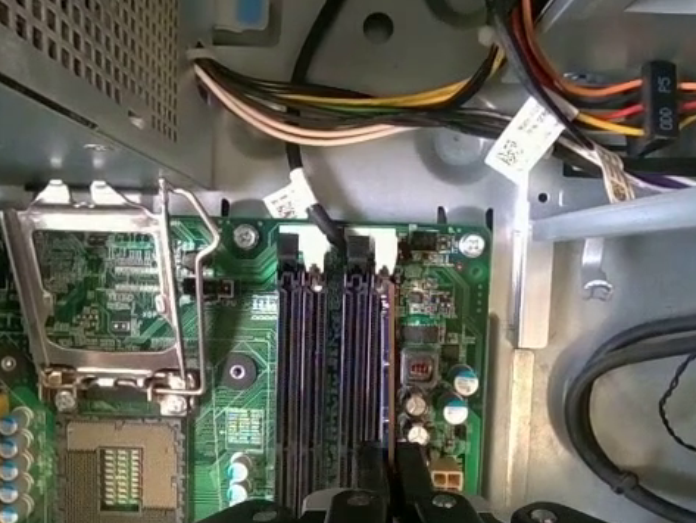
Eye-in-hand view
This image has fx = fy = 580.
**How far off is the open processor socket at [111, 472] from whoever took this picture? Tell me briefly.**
Somewhere near 19 cm.

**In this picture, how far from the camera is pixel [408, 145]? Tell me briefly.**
Approximately 20 cm.

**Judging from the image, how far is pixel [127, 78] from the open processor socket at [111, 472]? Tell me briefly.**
roughly 13 cm

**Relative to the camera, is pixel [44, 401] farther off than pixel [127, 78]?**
yes

